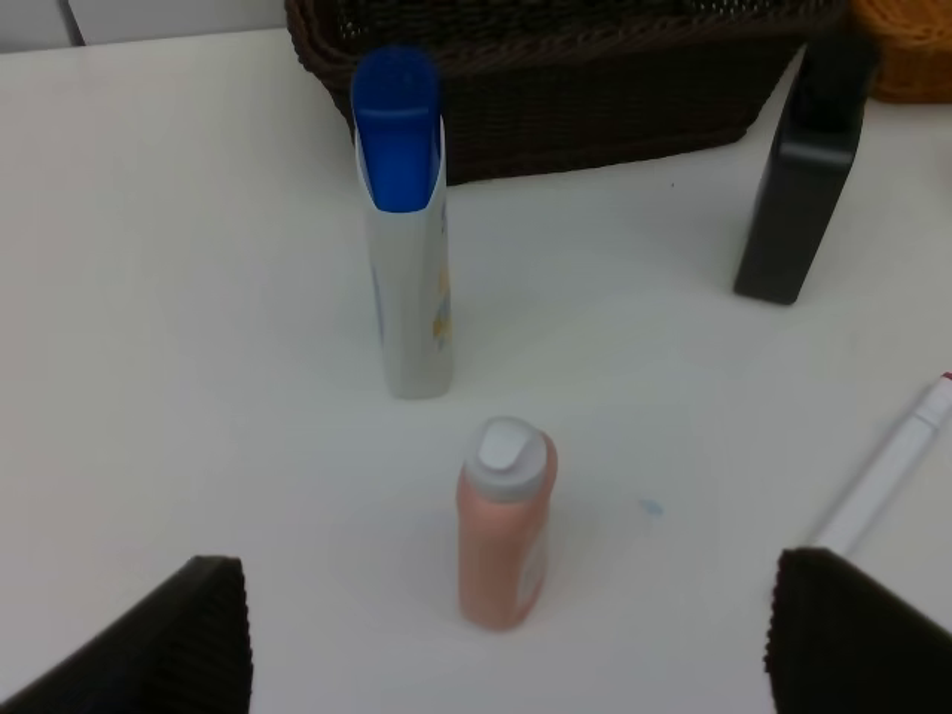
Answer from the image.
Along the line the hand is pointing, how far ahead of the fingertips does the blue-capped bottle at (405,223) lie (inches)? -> 9.4 inches
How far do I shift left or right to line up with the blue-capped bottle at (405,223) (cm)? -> left 3.2 centimeters
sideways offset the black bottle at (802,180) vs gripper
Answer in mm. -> right 144 millimeters
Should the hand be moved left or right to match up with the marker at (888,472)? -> right
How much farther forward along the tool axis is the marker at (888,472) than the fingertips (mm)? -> 269 millimeters
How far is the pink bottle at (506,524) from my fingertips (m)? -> 0.188 meters
